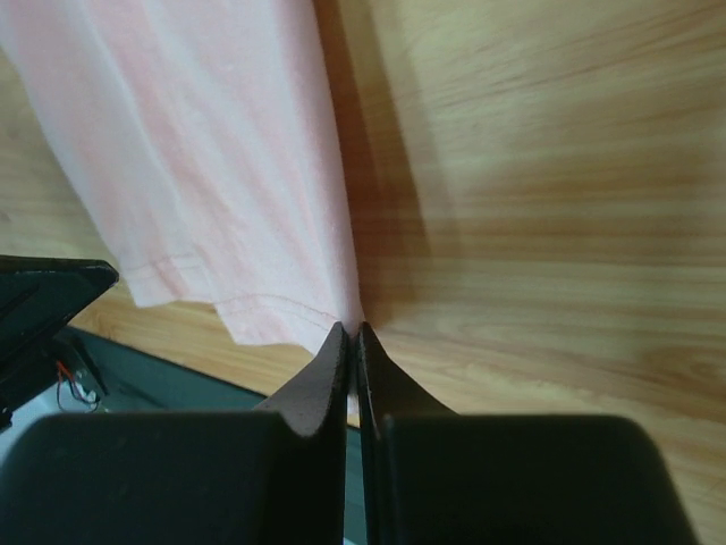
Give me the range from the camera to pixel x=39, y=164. 27.1cm.
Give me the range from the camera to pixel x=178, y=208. 20.3cm.
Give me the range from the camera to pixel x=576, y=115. 9.8cm.
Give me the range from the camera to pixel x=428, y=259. 14.3cm.
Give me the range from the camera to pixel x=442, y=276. 14.3cm.
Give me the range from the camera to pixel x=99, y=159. 21.3cm.
